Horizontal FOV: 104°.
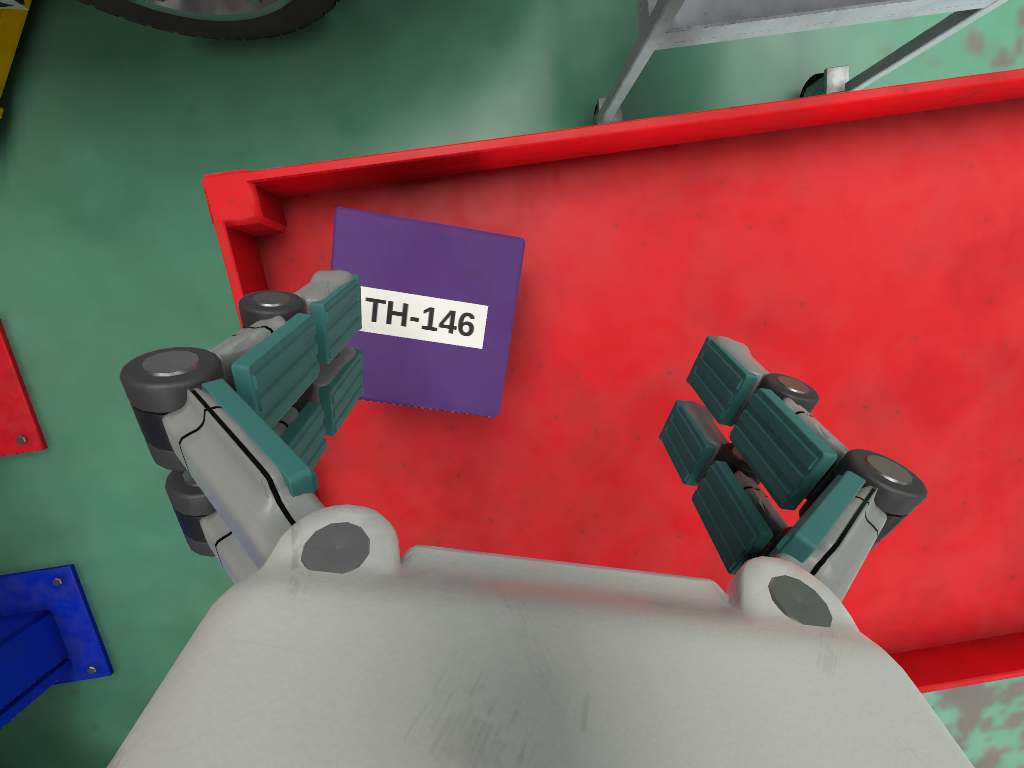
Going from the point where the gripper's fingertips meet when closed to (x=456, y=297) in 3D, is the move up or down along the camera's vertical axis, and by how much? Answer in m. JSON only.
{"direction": "up", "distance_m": 0.032}

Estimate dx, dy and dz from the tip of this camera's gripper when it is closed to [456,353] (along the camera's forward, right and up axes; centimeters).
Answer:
(3.9, -3.2, 0.7)

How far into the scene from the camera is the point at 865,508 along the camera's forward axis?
76 millimetres

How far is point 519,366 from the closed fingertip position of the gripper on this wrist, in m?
0.122

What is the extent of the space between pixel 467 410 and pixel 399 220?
0.091m

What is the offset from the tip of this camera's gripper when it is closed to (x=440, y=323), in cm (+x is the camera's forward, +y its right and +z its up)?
(3.6, -3.9, 2.1)

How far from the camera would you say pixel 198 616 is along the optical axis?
1.290 metres

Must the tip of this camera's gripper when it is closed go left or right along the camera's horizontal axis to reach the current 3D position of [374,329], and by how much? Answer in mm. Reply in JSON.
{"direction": "left", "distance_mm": 69}

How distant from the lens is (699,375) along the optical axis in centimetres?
14.3

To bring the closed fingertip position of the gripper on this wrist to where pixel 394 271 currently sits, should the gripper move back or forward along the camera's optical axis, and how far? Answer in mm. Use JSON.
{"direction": "forward", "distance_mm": 31}

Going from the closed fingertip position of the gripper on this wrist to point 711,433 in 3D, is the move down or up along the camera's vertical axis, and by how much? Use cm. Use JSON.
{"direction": "down", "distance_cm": 2.4}

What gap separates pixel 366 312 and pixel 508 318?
65 millimetres

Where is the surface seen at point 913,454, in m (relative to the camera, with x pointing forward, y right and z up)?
(0.297, 0.299, -0.052)

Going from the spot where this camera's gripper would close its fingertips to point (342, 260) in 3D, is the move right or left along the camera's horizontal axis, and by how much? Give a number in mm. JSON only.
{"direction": "left", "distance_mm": 81}

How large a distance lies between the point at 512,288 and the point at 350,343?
7.9cm

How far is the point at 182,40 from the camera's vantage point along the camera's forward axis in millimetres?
1012

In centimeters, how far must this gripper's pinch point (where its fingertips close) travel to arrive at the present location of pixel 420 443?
15.3

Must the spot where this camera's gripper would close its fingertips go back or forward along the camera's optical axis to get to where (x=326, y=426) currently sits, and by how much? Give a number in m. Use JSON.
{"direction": "back", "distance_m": 0.019}

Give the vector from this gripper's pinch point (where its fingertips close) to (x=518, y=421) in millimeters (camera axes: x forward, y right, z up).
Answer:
(129, -1, -33)

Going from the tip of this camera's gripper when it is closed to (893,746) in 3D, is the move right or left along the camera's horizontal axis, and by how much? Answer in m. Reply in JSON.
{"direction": "right", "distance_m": 0.033}
